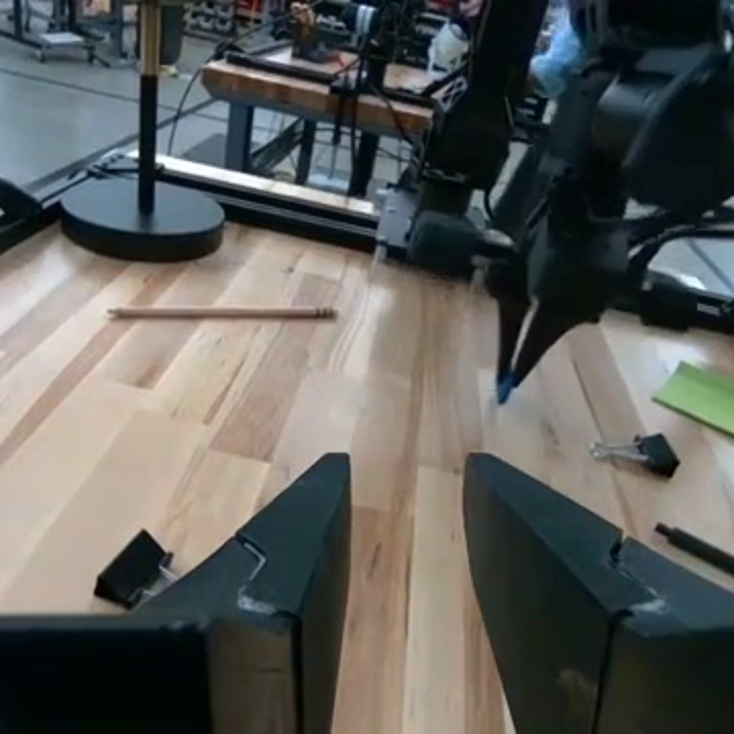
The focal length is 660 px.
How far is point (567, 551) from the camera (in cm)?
7.1
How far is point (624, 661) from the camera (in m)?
0.057
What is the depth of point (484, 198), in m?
0.714
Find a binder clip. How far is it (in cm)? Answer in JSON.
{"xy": [135, 578], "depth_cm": 29.9}
